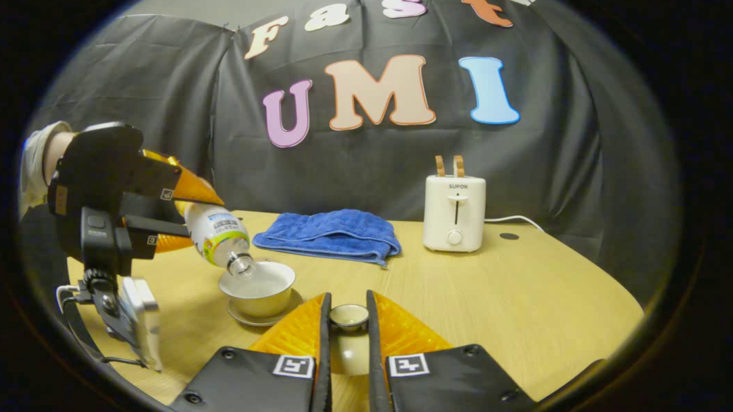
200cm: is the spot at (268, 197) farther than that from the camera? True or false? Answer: False
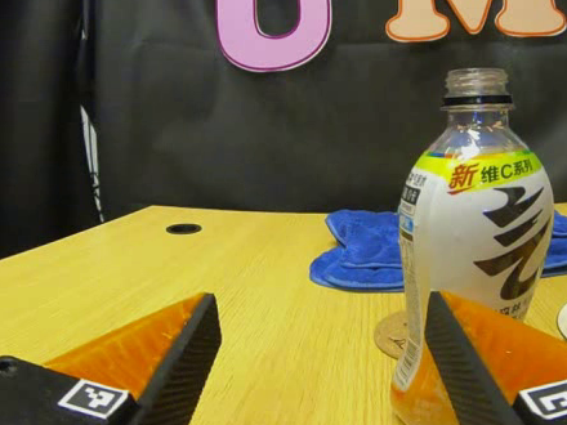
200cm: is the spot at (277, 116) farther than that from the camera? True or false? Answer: False
